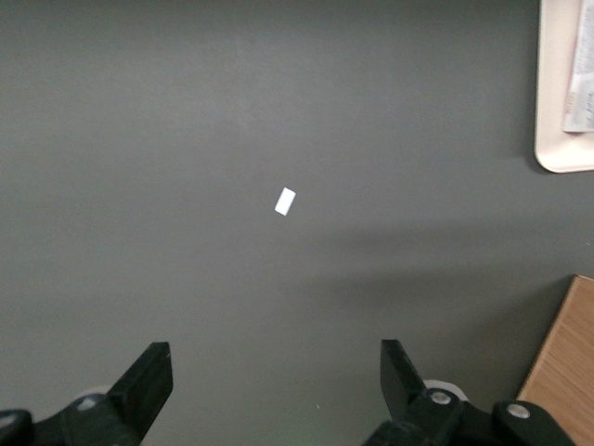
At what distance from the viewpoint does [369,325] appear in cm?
56.8

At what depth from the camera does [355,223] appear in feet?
1.75

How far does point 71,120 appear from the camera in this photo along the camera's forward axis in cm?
52.6

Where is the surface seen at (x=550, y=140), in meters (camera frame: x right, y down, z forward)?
(0.347, -0.120, 0.494)

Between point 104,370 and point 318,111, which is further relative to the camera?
point 104,370

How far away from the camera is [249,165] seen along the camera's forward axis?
52.6 centimetres

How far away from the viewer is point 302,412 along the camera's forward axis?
1.996 feet

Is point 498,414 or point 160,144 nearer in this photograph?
point 498,414

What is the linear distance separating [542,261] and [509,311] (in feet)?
0.29

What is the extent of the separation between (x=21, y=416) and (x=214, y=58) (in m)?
0.49

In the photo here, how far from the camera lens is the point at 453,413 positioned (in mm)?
96

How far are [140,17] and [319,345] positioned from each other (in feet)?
1.80

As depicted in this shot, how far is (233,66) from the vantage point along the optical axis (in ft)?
1.64

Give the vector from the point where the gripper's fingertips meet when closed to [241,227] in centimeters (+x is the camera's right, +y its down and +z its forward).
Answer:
(-7.5, -5.3, 38.2)

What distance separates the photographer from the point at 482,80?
0.48 metres

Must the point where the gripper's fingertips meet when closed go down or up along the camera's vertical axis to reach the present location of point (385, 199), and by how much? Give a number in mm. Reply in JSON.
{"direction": "up", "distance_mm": 94}

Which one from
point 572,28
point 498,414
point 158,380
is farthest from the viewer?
point 572,28

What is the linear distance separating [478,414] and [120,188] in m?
0.56

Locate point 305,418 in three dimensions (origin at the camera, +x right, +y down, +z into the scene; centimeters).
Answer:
(1.1, 32.5, 61.1)

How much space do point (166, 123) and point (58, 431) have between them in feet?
1.60

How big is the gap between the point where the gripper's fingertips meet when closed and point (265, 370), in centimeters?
47.0

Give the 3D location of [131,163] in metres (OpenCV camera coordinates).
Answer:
(-0.251, -0.095, 0.534)

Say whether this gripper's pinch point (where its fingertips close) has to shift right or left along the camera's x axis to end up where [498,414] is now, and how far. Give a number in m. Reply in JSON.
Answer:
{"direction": "right", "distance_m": 0.065}

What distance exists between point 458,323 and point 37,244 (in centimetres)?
67.7

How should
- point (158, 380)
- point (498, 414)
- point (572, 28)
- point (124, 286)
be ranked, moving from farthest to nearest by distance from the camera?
point (124, 286), point (572, 28), point (158, 380), point (498, 414)

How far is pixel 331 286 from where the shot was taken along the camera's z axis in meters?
0.56
